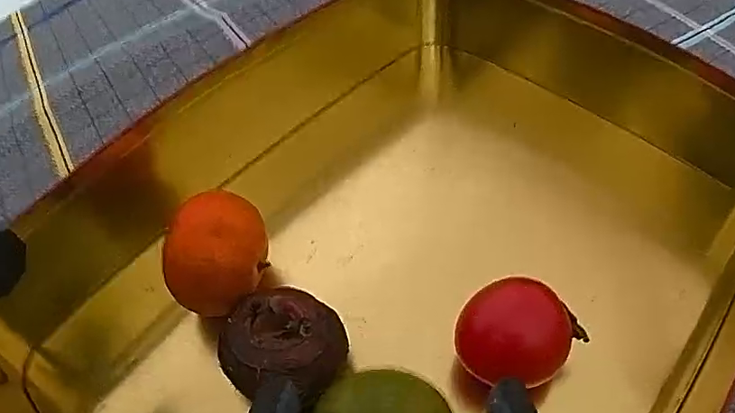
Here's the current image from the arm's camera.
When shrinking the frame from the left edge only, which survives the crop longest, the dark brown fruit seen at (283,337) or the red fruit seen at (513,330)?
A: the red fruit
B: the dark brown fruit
A
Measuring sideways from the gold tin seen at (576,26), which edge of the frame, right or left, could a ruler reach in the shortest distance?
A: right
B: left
A
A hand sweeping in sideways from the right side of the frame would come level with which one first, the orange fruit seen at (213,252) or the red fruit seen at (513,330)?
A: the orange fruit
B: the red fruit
B
